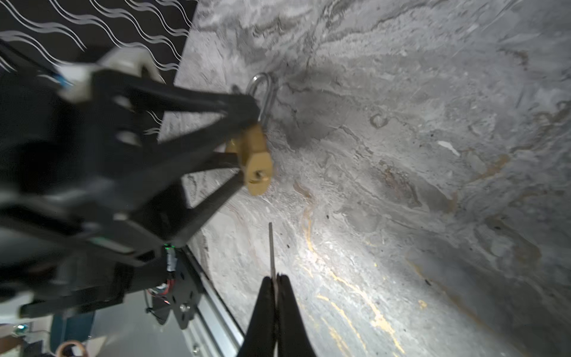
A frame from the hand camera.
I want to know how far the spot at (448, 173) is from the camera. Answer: Roughly 13.5 cm from the viewpoint.
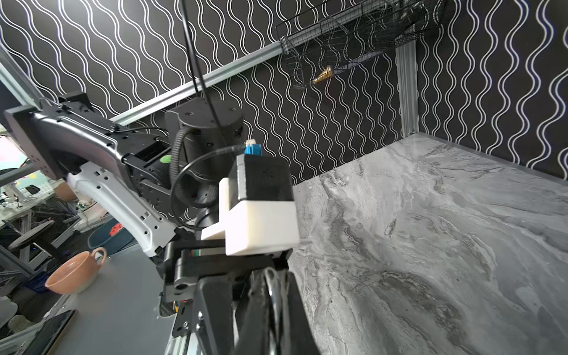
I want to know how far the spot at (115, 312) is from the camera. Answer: Roughly 51.1 cm from the viewpoint.
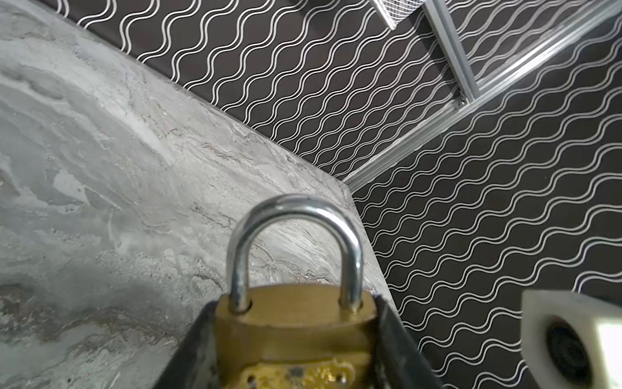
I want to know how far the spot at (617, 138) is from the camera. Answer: Roughly 56.3 cm from the viewpoint.
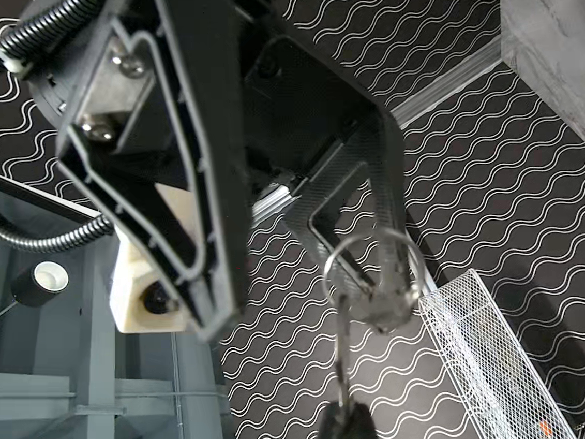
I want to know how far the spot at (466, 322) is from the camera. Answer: Roughly 51.2 cm from the viewpoint.
